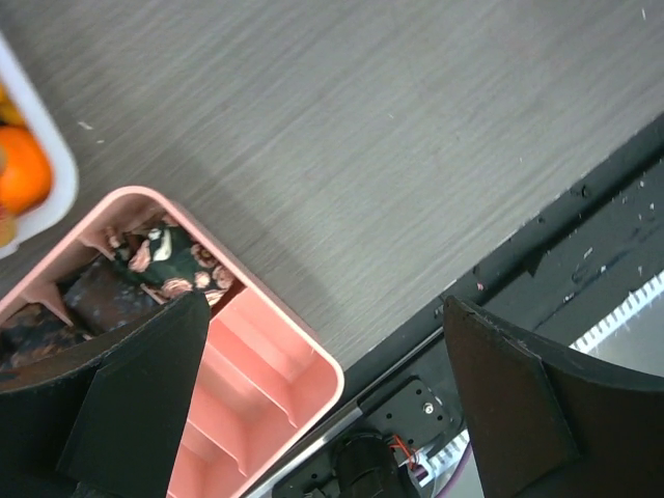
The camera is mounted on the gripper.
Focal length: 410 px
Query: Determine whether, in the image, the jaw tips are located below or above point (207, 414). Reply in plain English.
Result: The jaw tips appear above point (207, 414) in the image.
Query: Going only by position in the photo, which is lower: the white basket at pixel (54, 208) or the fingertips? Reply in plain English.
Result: In the photo, the fingertips appear lower than the white basket at pixel (54, 208).
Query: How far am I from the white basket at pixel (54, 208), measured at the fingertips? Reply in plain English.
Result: Something like 216 millimeters.
